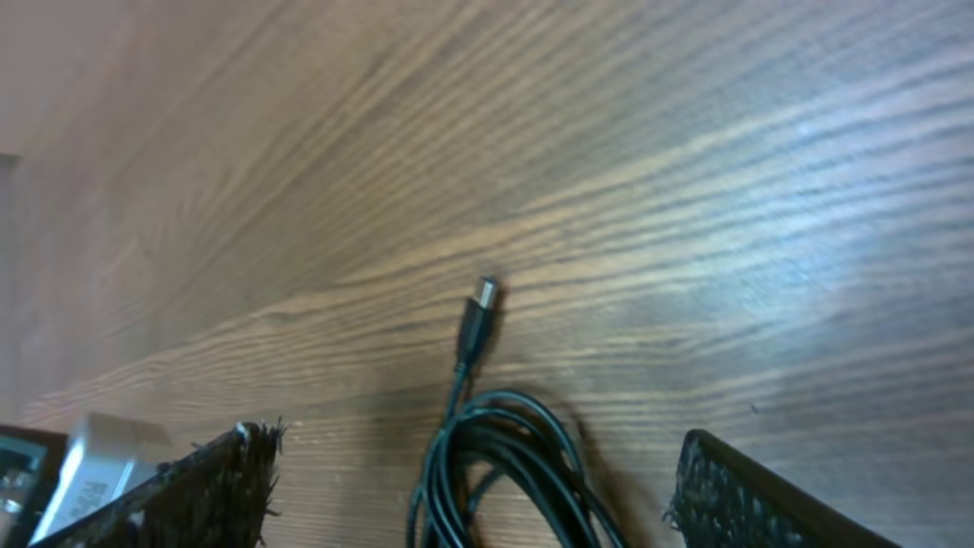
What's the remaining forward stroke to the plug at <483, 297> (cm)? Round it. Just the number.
14
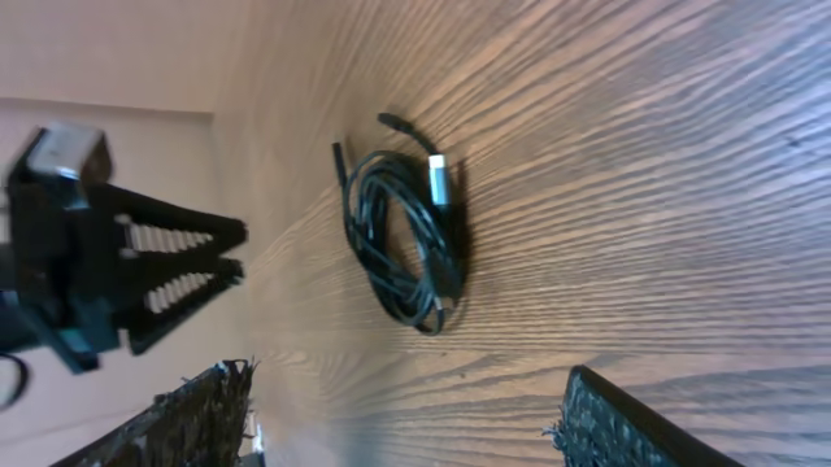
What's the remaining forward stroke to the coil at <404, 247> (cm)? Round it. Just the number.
21
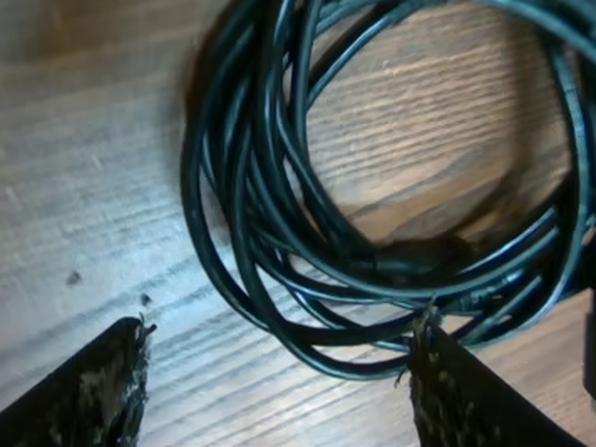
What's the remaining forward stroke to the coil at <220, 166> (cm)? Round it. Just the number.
5
